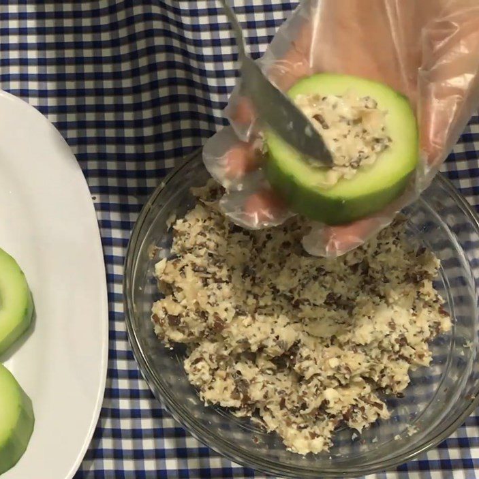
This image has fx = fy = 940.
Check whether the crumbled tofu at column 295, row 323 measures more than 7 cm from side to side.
Yes
